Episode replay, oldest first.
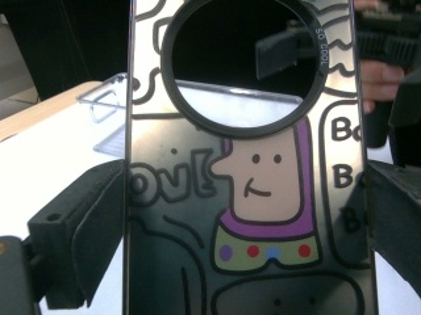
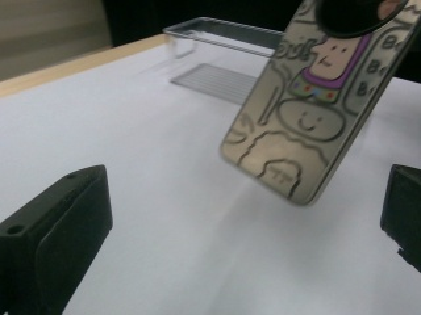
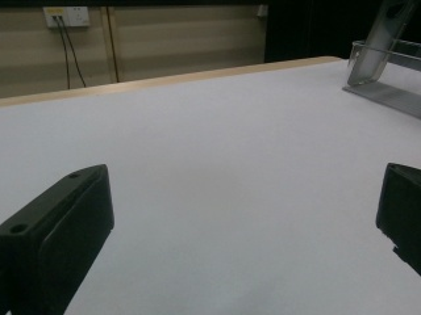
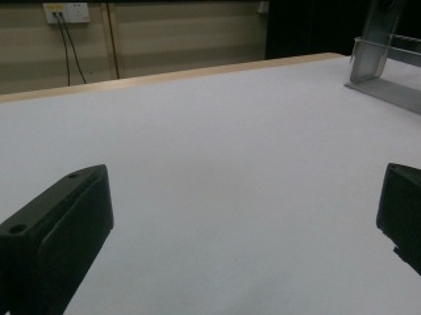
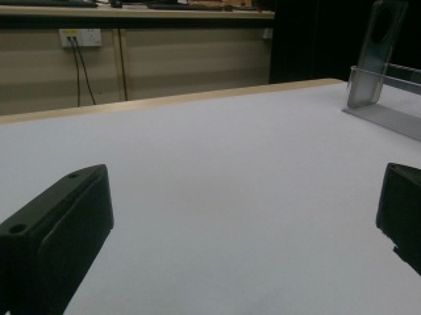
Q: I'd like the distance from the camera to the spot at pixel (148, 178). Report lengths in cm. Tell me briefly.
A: The spot at pixel (148, 178) sits about 28.7 cm away.
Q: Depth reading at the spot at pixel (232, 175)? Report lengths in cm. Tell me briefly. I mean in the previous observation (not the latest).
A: Looks like 25.8 cm.
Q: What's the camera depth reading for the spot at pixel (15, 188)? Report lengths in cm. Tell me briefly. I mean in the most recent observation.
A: 26.6 cm or so.
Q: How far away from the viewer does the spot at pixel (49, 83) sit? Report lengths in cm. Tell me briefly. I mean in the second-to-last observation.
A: The depth is 133.7 cm.
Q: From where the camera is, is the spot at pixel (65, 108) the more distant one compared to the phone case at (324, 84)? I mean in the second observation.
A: Yes.
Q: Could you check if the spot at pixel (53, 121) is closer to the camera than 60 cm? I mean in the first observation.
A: Yes.
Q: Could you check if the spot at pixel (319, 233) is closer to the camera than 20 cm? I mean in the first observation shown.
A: Yes.
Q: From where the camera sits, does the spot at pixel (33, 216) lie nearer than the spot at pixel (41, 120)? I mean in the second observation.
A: Yes.
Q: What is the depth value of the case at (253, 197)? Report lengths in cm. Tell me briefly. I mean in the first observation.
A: The case at (253, 197) sits about 8.0 cm away.
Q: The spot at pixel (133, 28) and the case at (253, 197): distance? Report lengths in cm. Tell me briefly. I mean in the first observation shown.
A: I get 6.6 cm.
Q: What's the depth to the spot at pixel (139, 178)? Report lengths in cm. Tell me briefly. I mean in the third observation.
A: The depth is 25.4 cm.
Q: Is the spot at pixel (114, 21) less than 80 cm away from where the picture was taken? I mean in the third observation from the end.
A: No.
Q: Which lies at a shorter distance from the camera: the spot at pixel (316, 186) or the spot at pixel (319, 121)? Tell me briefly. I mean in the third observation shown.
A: The spot at pixel (316, 186), by the look of it.
